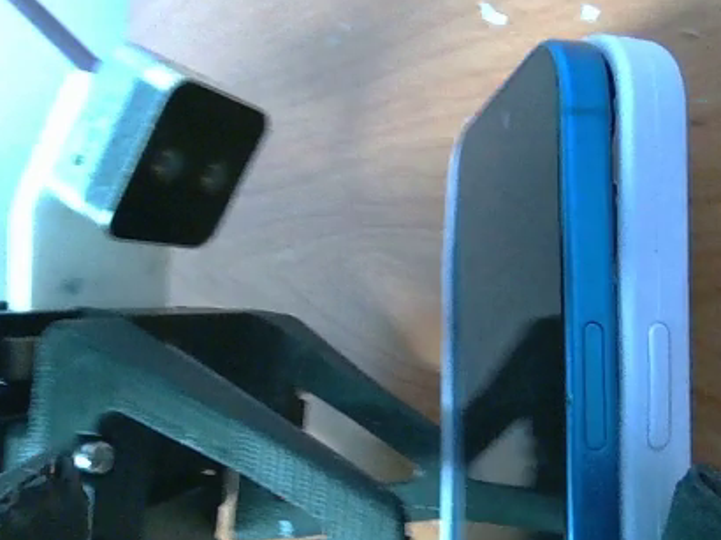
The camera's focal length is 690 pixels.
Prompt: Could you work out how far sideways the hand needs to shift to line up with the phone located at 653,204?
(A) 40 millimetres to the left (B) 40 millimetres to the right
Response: (B) 40 millimetres to the right

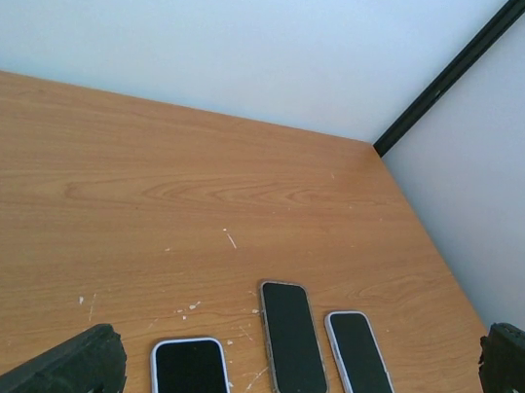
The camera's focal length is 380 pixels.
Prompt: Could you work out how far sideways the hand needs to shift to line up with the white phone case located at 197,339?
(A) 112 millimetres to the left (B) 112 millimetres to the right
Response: (A) 112 millimetres to the left

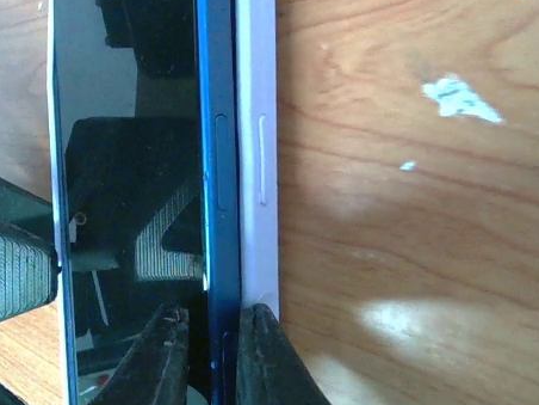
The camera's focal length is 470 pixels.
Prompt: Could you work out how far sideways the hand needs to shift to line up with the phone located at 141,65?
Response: 17 millimetres to the left

